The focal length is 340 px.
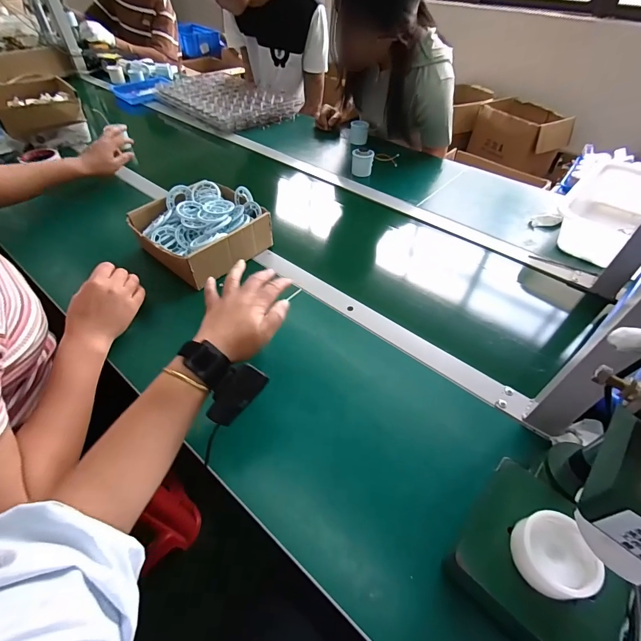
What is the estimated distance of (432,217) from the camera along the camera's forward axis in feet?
2.63

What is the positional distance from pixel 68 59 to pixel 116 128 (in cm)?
118.8

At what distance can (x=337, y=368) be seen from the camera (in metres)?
0.59

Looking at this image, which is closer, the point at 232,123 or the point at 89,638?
the point at 89,638

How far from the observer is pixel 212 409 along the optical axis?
1.198 ft

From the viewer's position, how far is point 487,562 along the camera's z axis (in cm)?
31.3

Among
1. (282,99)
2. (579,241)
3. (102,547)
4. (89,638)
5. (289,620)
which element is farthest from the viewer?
(282,99)

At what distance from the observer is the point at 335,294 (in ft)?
1.95

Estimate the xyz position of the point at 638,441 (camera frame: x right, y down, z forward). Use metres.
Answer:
(0.167, 0.064, 0.181)

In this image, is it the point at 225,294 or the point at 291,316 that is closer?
the point at 225,294

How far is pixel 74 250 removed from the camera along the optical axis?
0.97 m

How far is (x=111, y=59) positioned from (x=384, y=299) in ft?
5.76

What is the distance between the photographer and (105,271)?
0.52m

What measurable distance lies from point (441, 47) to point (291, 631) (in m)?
1.21

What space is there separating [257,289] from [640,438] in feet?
1.22

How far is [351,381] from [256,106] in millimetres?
1065

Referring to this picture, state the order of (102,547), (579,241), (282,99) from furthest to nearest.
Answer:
(282,99), (579,241), (102,547)

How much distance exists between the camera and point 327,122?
44.47 inches

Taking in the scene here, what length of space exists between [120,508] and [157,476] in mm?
51

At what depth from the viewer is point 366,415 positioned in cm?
55.8

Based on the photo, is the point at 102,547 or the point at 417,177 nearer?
the point at 102,547

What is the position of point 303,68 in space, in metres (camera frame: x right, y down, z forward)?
(-0.067, -1.014, 1.384)

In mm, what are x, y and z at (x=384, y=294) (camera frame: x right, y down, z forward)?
(255, -106, 1384)
